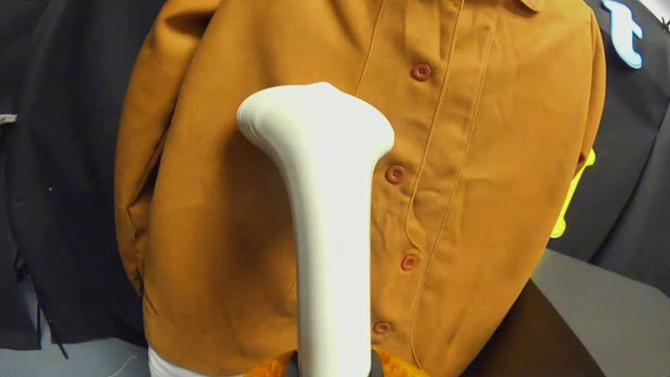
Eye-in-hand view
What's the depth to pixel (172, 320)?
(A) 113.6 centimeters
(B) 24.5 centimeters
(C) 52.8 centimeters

B

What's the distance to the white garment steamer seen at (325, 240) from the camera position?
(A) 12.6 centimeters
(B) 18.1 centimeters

A

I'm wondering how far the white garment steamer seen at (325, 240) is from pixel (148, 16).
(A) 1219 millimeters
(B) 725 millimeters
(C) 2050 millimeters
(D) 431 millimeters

B

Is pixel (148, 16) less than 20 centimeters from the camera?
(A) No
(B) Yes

A

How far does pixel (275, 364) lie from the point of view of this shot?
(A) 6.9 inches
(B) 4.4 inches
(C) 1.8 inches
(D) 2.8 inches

B

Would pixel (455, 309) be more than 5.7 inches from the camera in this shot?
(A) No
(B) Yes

B

